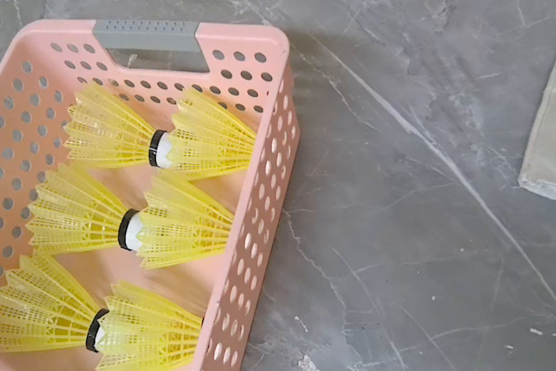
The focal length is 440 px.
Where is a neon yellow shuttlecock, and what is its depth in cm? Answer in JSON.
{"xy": [188, 223], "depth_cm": 28.4}
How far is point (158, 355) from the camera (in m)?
0.266
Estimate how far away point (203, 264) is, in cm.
31.5
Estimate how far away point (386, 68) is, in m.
0.340
